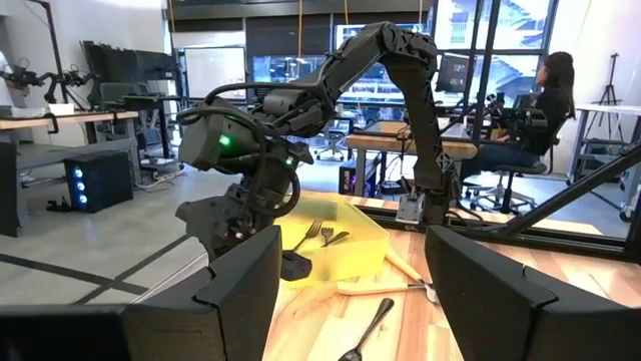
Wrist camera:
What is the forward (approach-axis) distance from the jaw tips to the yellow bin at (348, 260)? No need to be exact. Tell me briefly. Around 0.35 meters to go.
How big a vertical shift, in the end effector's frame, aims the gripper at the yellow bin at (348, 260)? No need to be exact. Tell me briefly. Estimate: 0.24 meters down.
